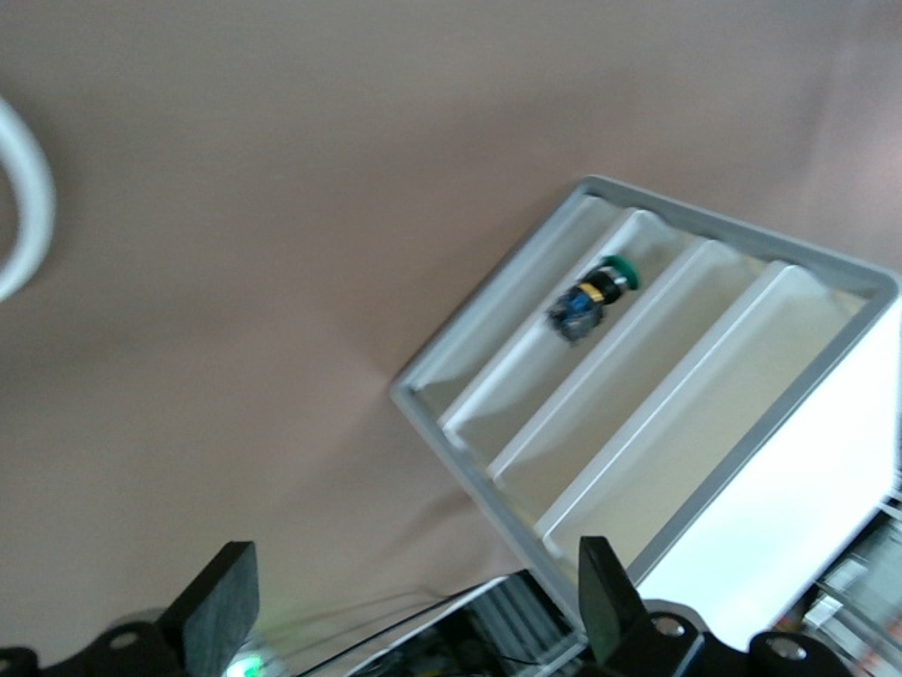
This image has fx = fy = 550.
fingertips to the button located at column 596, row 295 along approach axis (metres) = 0.289
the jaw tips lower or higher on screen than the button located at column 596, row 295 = lower
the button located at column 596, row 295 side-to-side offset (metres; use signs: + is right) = +0.125
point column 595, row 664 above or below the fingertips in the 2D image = below
